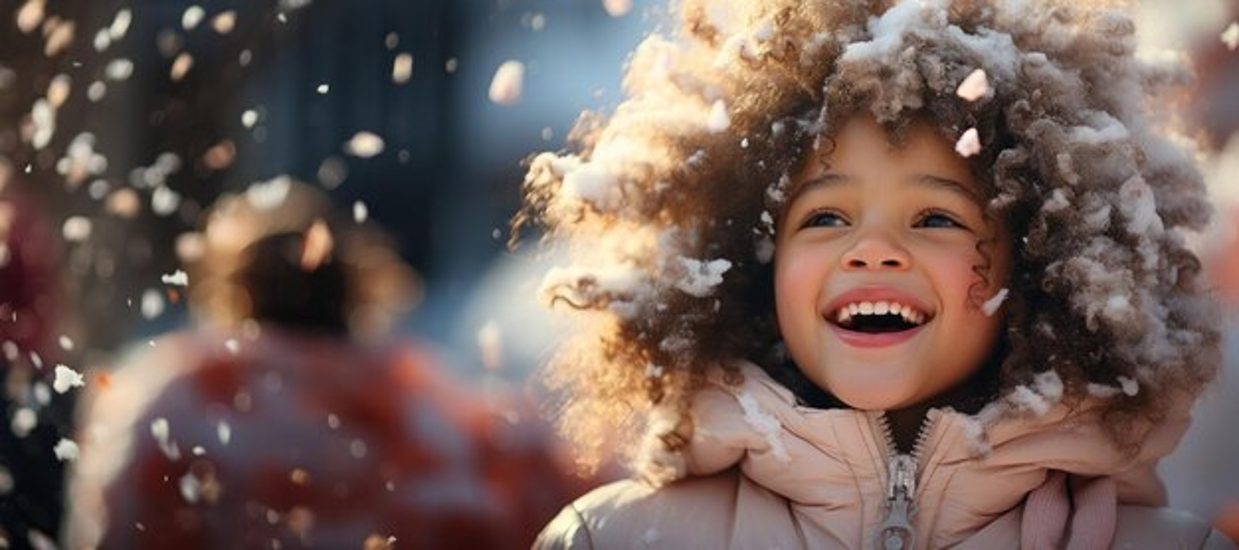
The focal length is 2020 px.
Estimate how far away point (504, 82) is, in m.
3.451
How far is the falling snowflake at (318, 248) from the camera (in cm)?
311.9
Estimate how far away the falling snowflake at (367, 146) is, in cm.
355.9
